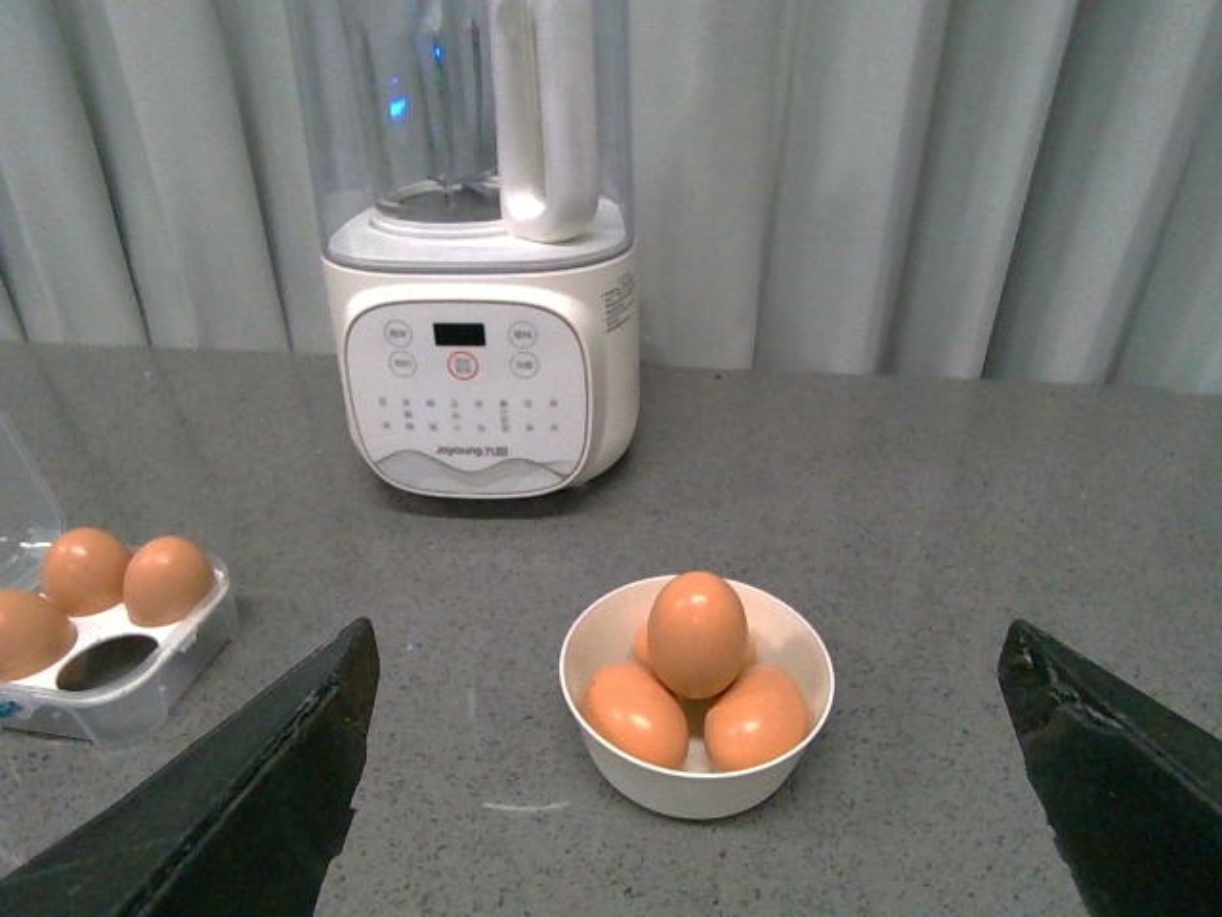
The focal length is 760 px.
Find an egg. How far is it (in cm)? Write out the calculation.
Location: (167, 581)
Edges: (136, 553), (192, 610)
Apparent size = sqrt((192 - 136)**2 + (610 - 553)**2) = 80 px
Physical size ~ 4.0 cm
Depth = focal length * physical size / apparent size = 760 * 4.0 / 80 = 38.0 cm
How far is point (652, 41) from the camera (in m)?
0.598
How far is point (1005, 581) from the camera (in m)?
0.449
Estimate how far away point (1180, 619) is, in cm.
41.9
